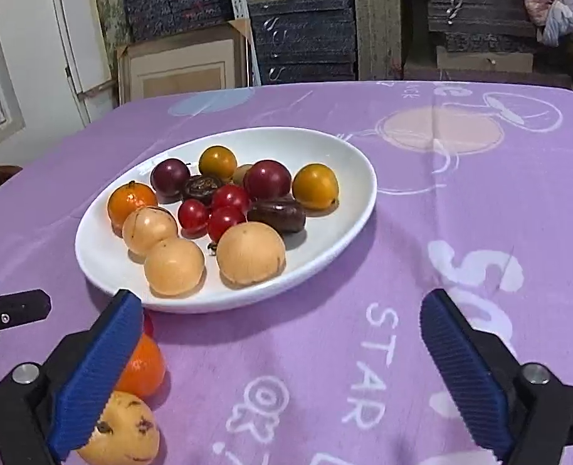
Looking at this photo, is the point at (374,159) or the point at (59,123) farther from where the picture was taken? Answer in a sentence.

It's the point at (59,123).

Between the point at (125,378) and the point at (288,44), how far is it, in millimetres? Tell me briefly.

Straight line: 1385 mm.

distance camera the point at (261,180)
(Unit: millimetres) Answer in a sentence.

The camera is 314 mm from the point at (261,180).

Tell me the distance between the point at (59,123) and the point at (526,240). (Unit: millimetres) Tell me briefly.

Close to 1640 mm.

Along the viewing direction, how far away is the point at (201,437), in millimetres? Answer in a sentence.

The camera is 183 mm from the point at (201,437).

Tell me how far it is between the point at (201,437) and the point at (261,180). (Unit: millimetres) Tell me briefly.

Estimated: 204 mm.

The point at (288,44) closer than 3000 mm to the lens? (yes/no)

yes

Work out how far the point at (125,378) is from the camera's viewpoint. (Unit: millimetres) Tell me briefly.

Estimated at 178 mm.

